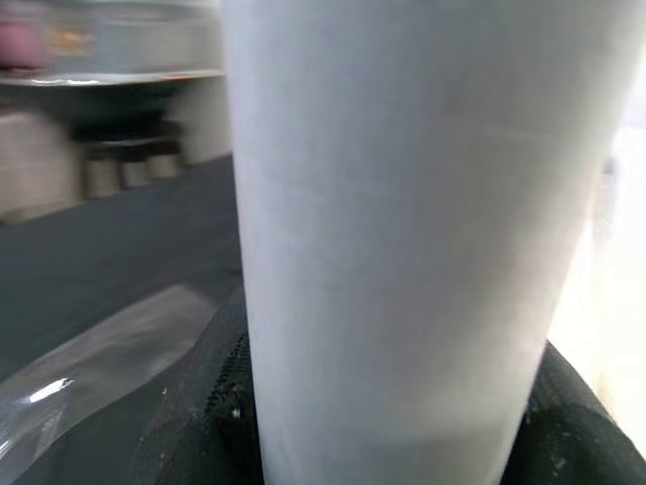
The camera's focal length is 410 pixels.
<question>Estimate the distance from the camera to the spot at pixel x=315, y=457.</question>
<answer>58 mm</answer>
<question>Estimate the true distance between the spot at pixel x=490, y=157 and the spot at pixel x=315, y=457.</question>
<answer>46 mm</answer>
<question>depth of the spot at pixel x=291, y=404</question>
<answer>57 mm</answer>
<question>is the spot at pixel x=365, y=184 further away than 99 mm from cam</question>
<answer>no</answer>
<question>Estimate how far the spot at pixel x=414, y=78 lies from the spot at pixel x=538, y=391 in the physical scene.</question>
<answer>50 mm</answer>
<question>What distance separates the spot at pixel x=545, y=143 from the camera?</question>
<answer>45 mm</answer>
